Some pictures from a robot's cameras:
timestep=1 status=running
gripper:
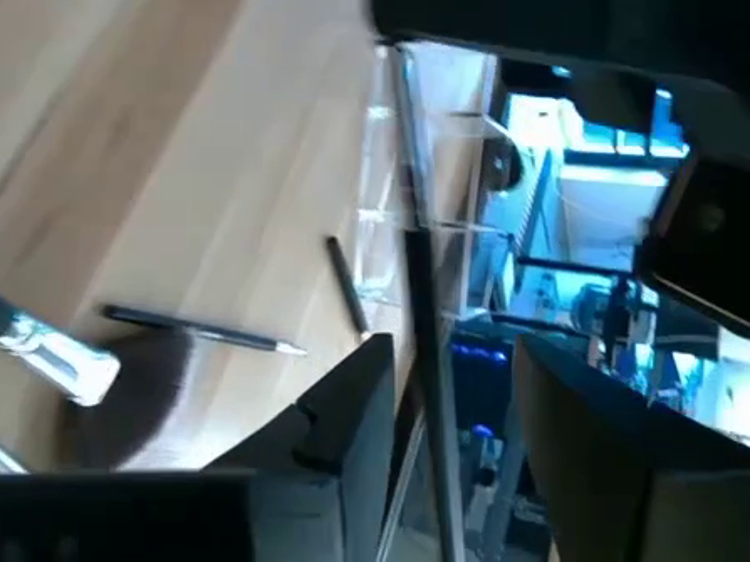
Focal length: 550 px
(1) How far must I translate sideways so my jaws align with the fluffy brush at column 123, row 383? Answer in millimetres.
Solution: Left: 116 mm
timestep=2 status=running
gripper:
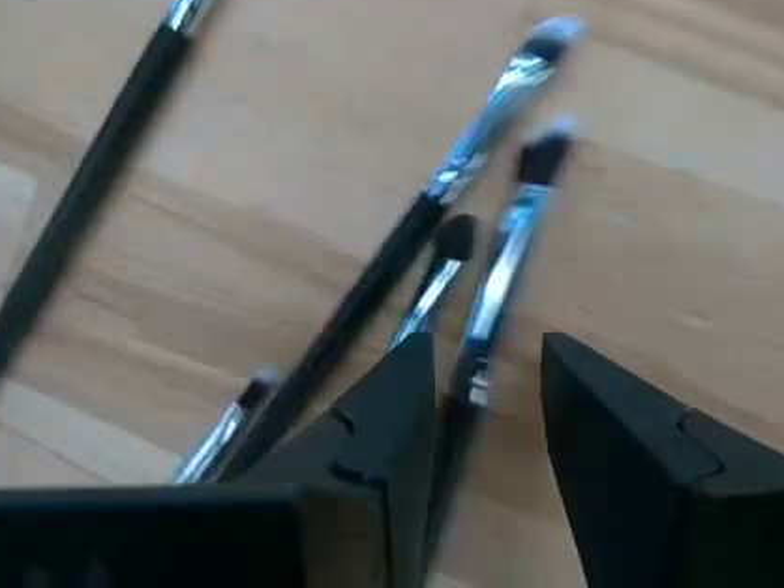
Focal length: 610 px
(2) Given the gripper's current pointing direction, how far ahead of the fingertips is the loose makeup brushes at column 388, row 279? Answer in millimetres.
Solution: About 12 mm
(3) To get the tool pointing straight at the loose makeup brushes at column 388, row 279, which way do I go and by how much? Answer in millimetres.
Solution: Left: 20 mm / up: 9 mm
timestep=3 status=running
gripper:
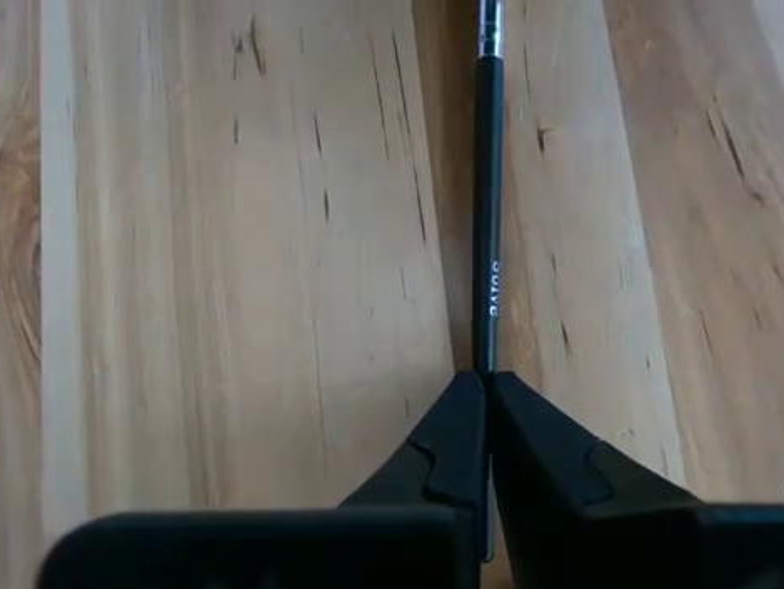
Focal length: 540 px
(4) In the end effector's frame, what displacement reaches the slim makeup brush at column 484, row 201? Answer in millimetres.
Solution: Left: 4 mm / up: 40 mm / back: 12 mm
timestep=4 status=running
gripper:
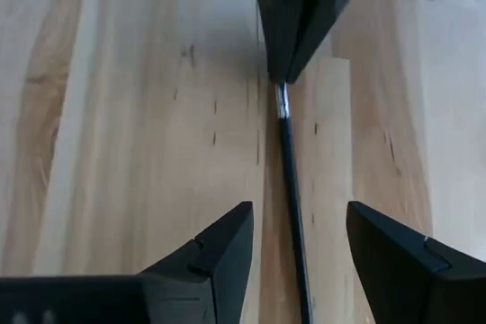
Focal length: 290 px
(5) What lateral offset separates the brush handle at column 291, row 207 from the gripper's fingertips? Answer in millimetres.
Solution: Left: 4 mm
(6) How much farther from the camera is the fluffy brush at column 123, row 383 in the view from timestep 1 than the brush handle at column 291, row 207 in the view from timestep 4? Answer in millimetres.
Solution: 65 mm
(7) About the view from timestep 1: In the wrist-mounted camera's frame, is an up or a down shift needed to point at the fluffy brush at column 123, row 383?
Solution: Down
